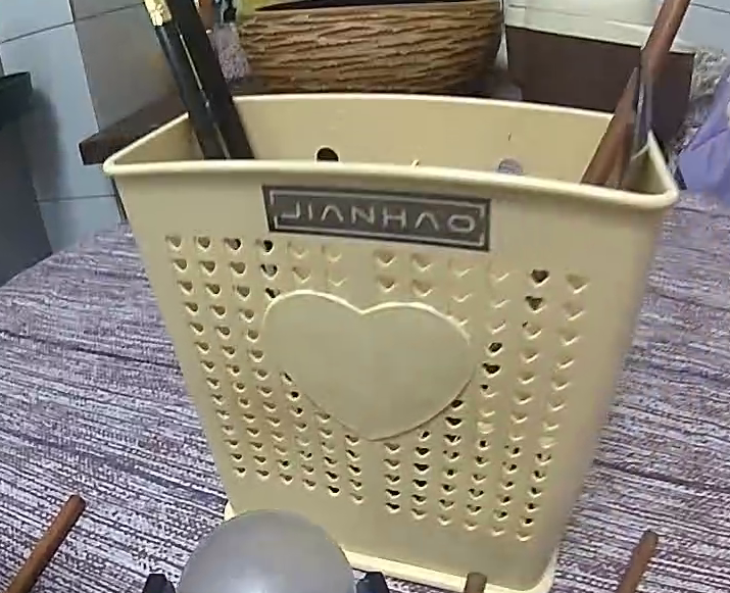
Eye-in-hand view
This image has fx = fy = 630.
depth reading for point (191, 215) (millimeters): 156
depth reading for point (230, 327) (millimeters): 174
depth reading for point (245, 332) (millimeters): 174
